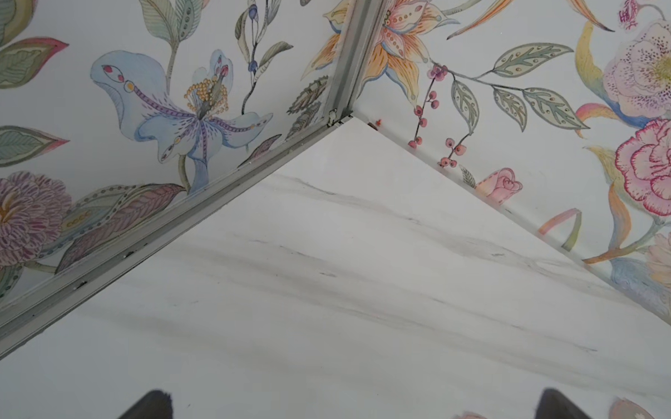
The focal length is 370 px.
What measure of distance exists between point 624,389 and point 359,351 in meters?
0.286

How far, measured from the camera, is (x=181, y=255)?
0.331 meters

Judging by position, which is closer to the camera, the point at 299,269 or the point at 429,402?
the point at 429,402

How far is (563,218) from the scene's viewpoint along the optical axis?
52.2cm

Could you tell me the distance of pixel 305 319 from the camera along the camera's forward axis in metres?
0.325

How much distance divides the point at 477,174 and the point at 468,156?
29 millimetres

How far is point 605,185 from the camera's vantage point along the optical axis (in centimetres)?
47.8

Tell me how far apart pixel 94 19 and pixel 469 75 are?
432mm

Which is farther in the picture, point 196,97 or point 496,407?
point 196,97

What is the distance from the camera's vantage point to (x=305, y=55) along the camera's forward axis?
0.483 m

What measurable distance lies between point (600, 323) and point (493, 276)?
0.139 metres

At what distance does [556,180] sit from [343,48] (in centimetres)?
35.1

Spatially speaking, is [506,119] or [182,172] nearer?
[182,172]

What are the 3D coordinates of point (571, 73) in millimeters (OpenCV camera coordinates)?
(292, -158, 445)

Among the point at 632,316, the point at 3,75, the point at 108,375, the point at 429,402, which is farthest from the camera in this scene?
the point at 632,316

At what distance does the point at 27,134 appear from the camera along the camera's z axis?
0.852 ft

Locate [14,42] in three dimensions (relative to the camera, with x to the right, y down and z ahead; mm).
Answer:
(-185, -91, 225)

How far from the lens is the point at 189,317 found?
11.76 inches

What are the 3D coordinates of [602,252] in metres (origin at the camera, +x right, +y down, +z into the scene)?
(0.379, 0.057, 0.513)

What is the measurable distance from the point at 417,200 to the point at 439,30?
8.70 inches

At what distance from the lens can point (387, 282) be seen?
1.234ft

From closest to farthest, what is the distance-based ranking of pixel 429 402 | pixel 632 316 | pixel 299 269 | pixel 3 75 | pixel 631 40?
pixel 3 75, pixel 429 402, pixel 299 269, pixel 631 40, pixel 632 316

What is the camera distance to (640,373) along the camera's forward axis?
393 millimetres
